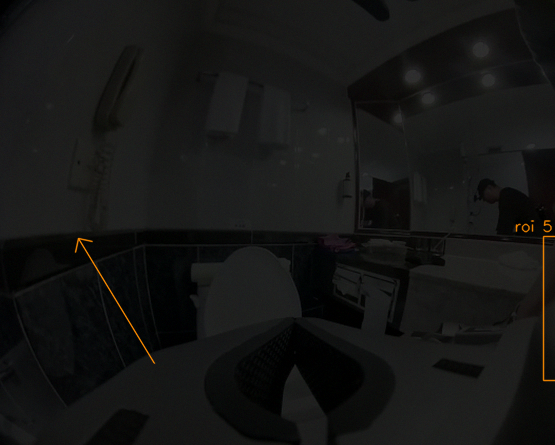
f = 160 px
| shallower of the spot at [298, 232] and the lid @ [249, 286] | the lid @ [249, 286] |
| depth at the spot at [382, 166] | 100.2 cm |
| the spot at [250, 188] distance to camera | 74.6 cm |
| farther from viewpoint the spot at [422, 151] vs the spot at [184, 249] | the spot at [422, 151] |
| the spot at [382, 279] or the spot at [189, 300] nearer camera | the spot at [382, 279] |
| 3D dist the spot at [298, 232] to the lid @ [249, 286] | 41.5 cm |
